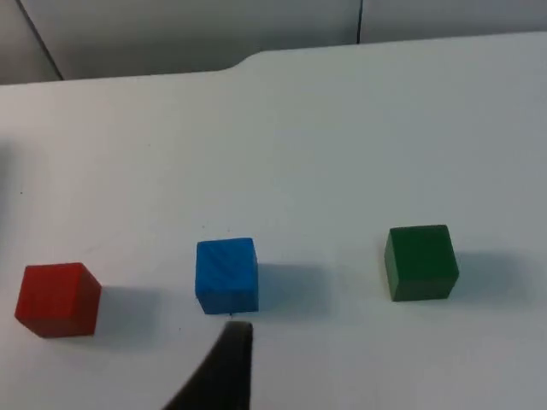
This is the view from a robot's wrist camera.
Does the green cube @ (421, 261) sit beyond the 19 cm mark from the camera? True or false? true
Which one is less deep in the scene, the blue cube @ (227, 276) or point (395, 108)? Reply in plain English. The blue cube @ (227, 276) is closer to the camera.
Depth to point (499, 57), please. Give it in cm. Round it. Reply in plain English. About 62 cm from the camera.
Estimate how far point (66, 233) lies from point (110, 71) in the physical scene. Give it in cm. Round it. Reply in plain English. About 28 cm apart.
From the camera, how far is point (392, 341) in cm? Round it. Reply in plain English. It's 44 cm away.
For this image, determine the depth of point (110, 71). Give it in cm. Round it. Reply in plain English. The depth is 71 cm.
